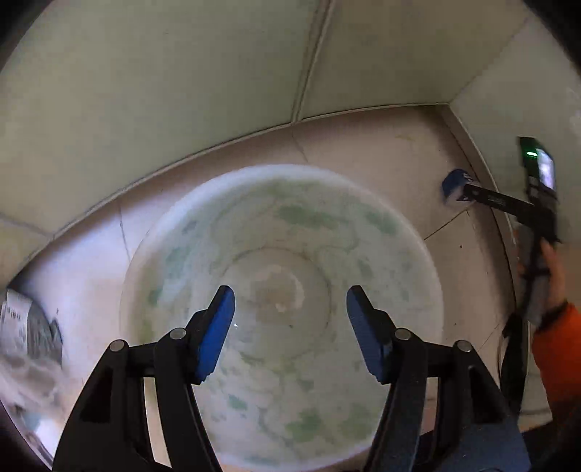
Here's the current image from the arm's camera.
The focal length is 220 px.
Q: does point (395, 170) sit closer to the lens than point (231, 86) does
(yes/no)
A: no
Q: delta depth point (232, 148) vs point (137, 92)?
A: ~146 mm
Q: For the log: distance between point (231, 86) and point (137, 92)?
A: ~72 mm
